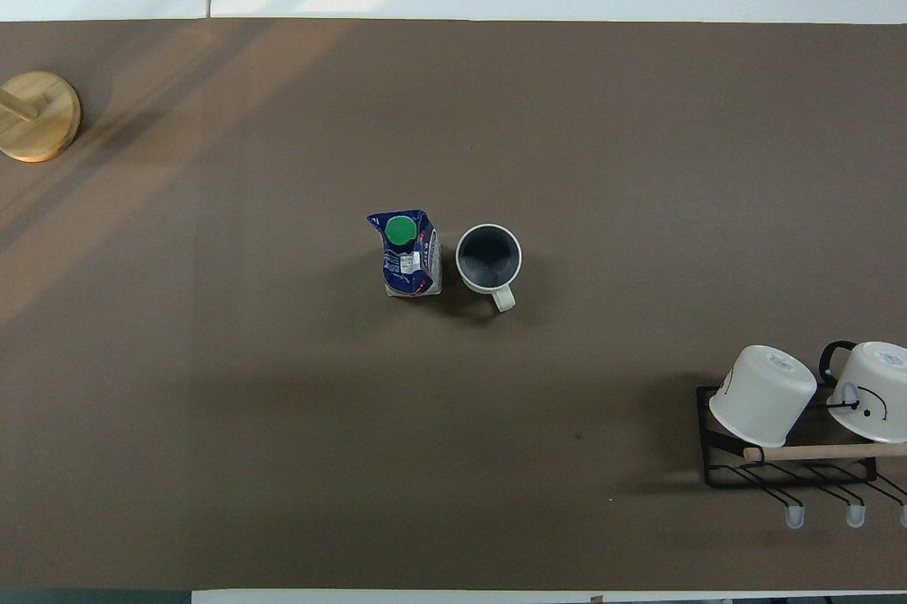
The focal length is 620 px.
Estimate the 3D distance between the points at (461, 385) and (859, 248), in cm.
58.4
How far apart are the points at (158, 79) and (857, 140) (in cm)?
100.6
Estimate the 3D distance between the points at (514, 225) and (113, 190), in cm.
57.1
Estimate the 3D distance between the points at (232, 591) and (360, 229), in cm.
51.1
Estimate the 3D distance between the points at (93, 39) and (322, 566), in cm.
81.1
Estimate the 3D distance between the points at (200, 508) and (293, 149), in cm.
50.4
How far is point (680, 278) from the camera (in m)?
0.853
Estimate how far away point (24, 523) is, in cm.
81.4
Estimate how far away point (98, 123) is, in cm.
88.4
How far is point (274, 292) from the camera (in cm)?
85.3
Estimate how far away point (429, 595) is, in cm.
81.2
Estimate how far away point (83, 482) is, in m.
0.818
